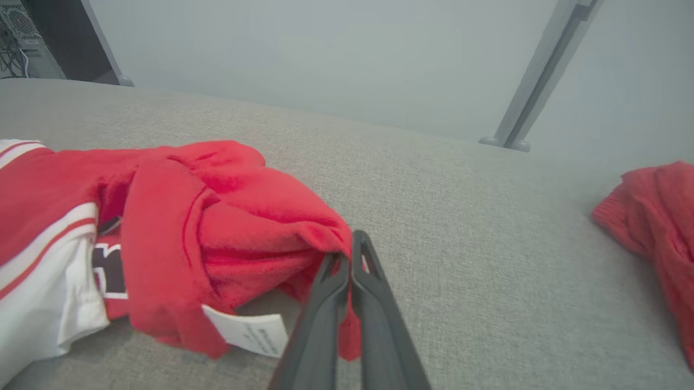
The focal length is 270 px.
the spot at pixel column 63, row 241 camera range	0.118 m
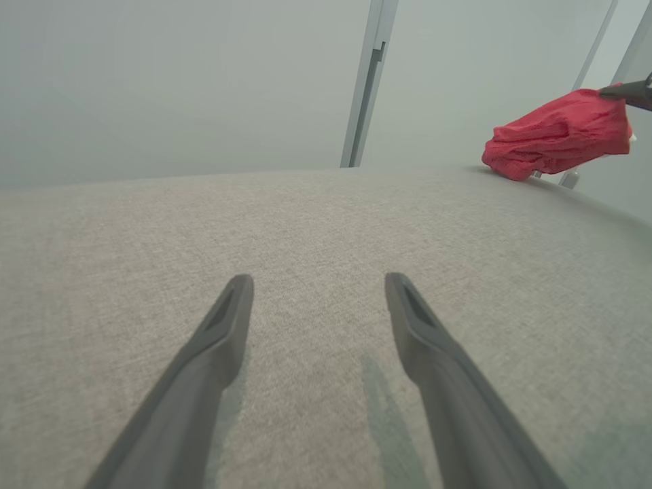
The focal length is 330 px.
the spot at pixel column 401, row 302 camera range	0.088 m
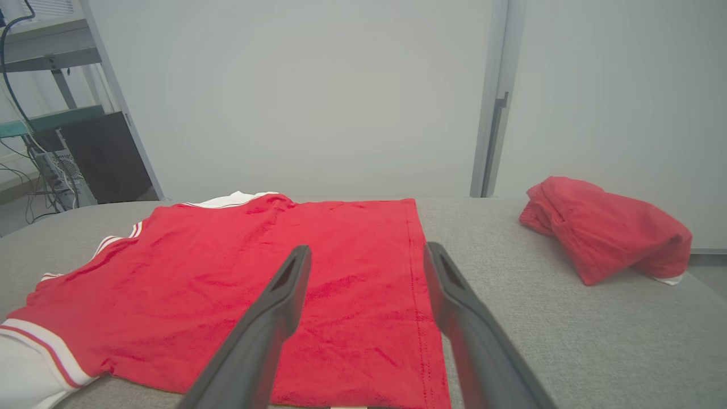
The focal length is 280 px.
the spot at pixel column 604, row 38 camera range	0.564 m
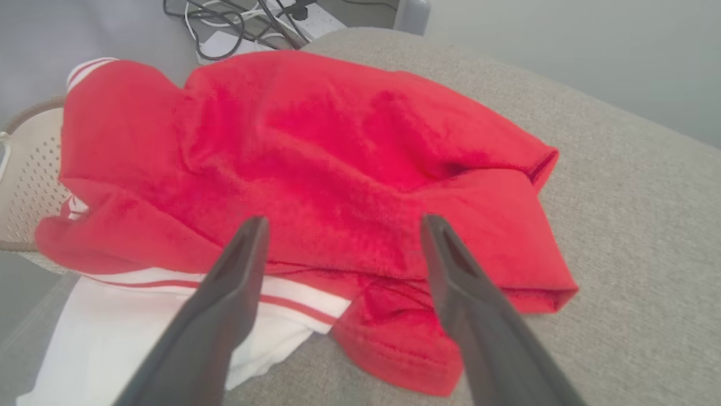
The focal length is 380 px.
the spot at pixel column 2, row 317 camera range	0.534 m
